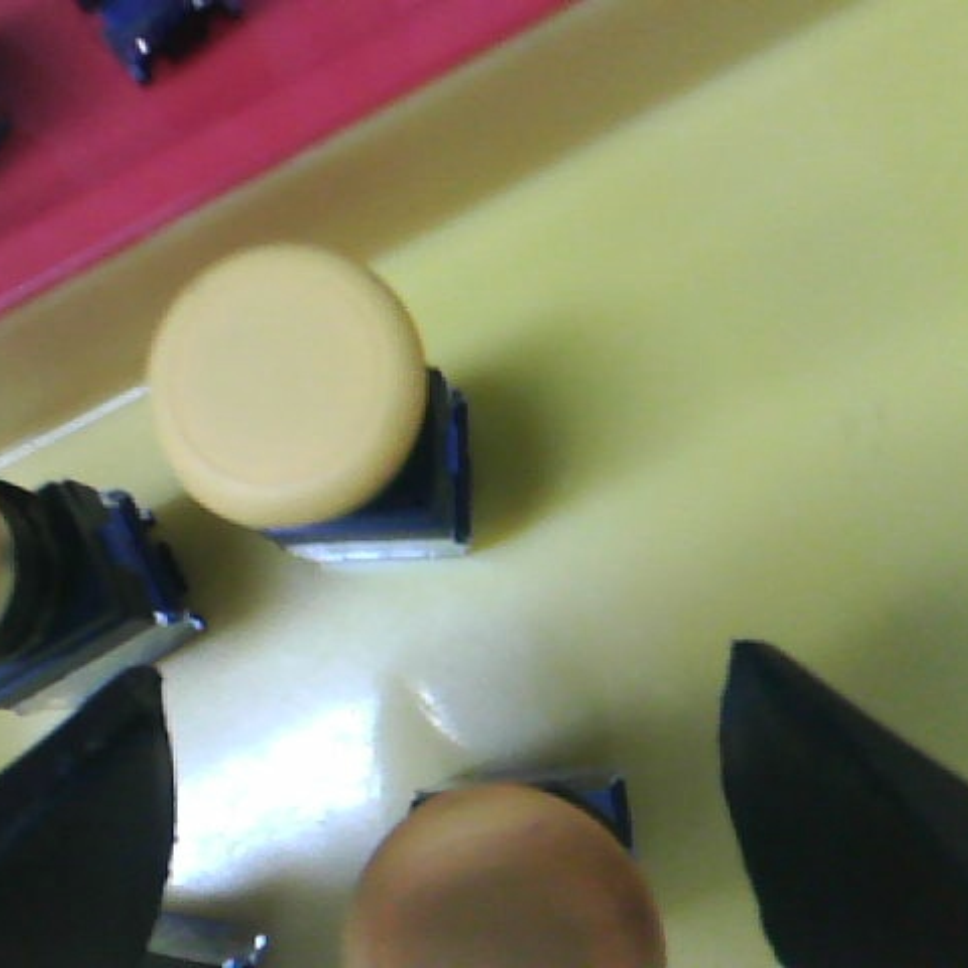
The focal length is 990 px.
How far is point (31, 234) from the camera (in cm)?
19.4
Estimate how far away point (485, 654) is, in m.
0.198
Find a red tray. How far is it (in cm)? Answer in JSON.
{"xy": [107, 156], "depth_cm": 23.1}
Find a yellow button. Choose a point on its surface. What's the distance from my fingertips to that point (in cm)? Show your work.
Where the fingertips would meet: at (460, 733), depth ≈ 11.7 cm
Yellow button: at (287, 357), depth ≈ 13.4 cm
Ahead = object depth − fingertip depth = 13.4 − 11.7 = 1.7 cm
Right of the fingertips ≈ -2.3 cm
Down from the fingertips ≈ -4.6 cm
Distance = √(ahead² + right² + down²) = √(1.7² + (-2.3)² + (-4.6)²) = 5.4 cm
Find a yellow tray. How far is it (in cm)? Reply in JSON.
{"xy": [739, 263], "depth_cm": 20.8}
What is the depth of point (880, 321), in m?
0.201
